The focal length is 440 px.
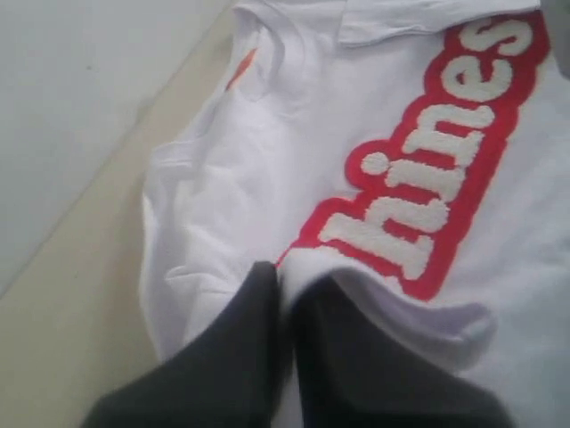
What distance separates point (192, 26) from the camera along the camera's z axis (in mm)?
405

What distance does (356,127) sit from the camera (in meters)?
0.300

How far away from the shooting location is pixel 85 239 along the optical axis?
32.2cm

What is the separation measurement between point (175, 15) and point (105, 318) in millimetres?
260

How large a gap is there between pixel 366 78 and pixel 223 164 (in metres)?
0.121

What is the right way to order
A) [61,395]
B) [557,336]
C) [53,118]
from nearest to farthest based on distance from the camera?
[557,336] → [61,395] → [53,118]

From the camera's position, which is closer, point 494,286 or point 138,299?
point 494,286

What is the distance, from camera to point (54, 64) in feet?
1.048

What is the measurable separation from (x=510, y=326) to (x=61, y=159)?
325 mm

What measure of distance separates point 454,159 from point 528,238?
0.062m

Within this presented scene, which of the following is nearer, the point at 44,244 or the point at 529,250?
the point at 529,250

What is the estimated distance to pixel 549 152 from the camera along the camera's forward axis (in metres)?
0.251

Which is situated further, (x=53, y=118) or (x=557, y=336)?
(x=53, y=118)

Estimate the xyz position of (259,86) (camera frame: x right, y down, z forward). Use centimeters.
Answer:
(-1.9, -8.5, 34.4)

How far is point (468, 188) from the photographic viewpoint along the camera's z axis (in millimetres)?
253

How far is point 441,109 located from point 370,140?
0.050m

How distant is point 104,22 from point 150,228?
168 mm

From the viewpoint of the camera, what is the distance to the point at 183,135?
34.3 cm

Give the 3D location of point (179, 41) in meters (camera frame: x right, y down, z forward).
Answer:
(-0.094, -0.138, 0.398)

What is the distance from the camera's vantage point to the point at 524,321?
0.208 metres

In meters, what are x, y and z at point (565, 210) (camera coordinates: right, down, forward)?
(0.147, 0.009, 0.231)

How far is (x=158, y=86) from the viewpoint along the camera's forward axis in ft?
1.277

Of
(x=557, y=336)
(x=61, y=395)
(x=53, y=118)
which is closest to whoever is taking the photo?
(x=557, y=336)
